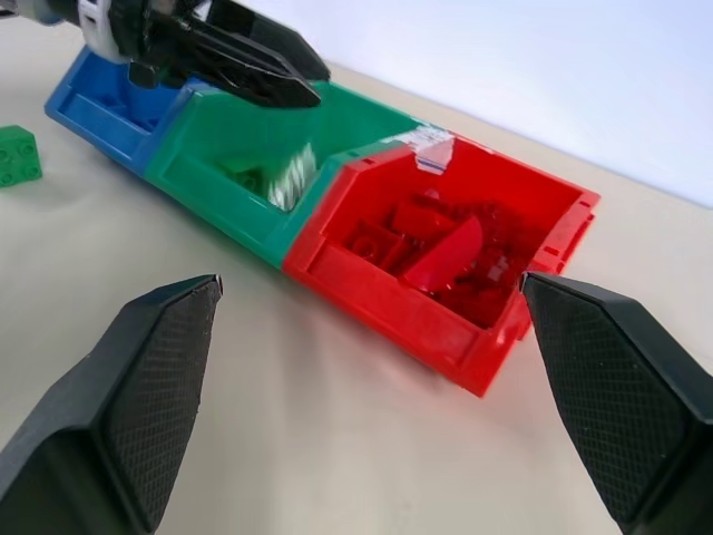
Farther one, point (361, 460) or point (333, 258)?
Answer:
Point (333, 258)
As seen in the photo, which lies farther from the camera: the red bin at (446, 255) or point (686, 363)?
Answer:
The red bin at (446, 255)
From the red bin at (446, 255), how far is point (189, 17)?
Answer:
Around 18cm
Which is farther from the spot the photo was taken from, point (189, 17) or point (85, 202)?
Answer:
Point (85, 202)
Please tell me the depth of point (338, 371) as seen from the camera.
Answer:
Around 22cm
Give me the range from the camera to point (139, 385).
Answer:
Around 6cm
